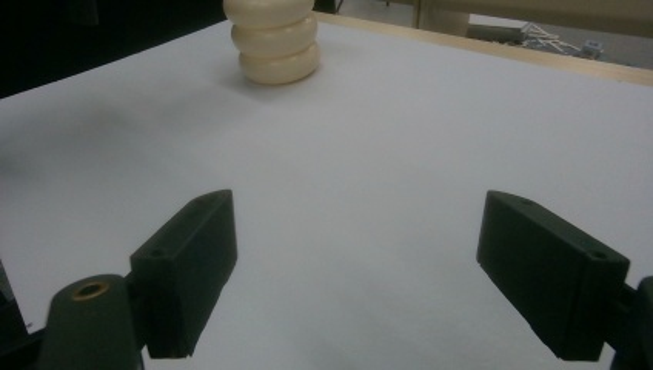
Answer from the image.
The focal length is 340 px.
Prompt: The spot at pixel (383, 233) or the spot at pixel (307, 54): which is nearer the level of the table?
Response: spot at pixel (383, 233)

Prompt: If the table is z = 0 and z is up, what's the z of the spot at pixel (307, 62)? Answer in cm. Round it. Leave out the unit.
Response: 2

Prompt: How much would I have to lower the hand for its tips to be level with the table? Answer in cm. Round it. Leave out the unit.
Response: 10

